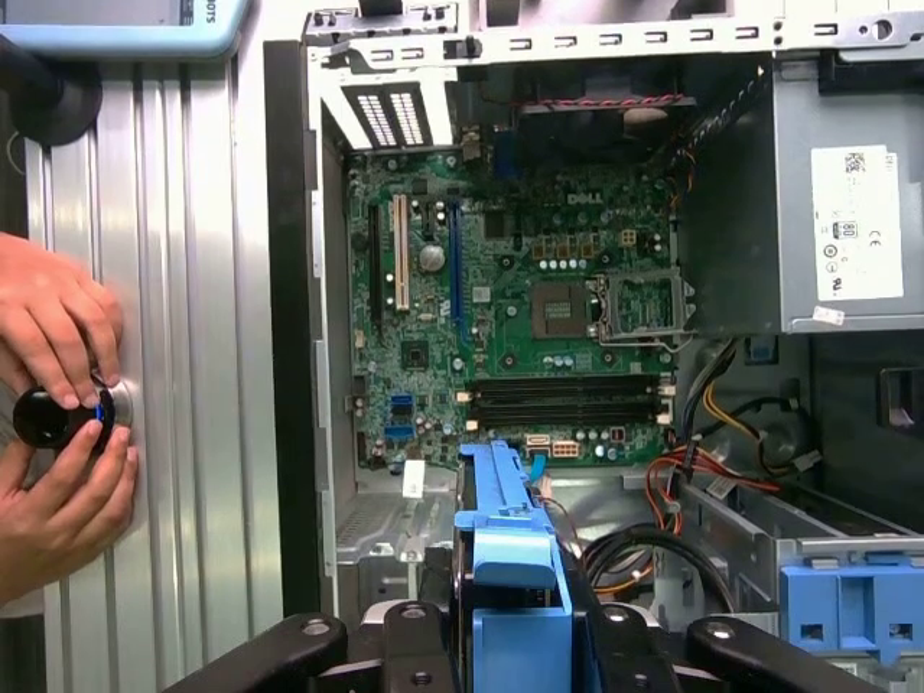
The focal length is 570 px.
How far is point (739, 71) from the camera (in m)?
0.297
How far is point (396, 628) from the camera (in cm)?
10.2
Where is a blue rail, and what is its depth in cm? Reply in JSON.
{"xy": [506, 571], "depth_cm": 11.9}
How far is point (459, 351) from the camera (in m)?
0.435
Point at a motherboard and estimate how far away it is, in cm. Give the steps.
Location: (534, 332)
Endpoints: (352, 312), (684, 306)
Size in the image = √((684 − 352)² + (312 − 306)²) = 332 px
Real size ≈ 24.4 cm
Distance = focal length × real size / size in the image = 570 × 24.4 / 332 = 41.9 cm
